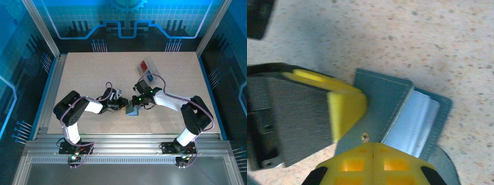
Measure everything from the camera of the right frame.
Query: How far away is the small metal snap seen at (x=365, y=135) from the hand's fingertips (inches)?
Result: Around 1.2 inches, I'd say.
